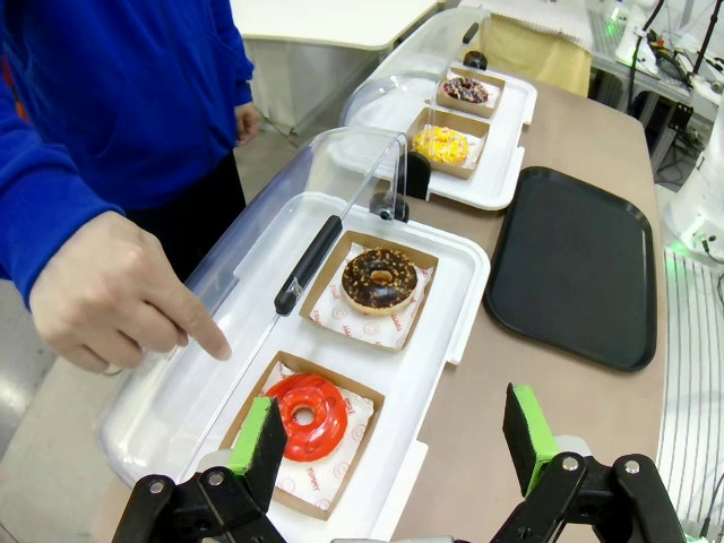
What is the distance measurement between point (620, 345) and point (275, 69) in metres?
1.732

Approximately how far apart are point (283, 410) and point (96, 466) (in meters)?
1.302

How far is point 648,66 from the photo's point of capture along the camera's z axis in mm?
1052

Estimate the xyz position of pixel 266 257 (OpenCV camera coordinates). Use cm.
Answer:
(-13.2, -2.8, 55.5)

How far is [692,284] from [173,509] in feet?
3.072

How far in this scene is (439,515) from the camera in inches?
14.52

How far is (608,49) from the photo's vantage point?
1124 mm

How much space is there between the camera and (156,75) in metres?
0.522

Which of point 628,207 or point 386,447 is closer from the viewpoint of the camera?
point 386,447

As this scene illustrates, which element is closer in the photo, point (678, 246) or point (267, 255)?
point (267, 255)

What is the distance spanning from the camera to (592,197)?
2.096 feet

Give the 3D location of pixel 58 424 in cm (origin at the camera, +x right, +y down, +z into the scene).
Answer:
(-121.0, 58.5, 124.0)

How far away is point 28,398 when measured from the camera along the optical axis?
128.5cm

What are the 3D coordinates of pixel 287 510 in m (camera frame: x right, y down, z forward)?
(-0.076, 0.238, 0.369)

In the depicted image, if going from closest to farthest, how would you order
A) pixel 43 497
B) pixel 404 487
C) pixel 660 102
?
1. pixel 404 487
2. pixel 43 497
3. pixel 660 102

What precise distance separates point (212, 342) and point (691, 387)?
73.7cm

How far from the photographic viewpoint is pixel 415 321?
486 millimetres

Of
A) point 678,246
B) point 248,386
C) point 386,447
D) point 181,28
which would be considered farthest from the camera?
point 678,246

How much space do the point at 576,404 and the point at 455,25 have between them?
2.265 ft

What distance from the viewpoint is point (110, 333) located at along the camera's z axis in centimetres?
21.3

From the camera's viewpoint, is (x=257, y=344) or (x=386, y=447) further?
(x=257, y=344)

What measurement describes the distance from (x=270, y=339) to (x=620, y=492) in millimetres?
446

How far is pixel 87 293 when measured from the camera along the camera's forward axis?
7.68 inches
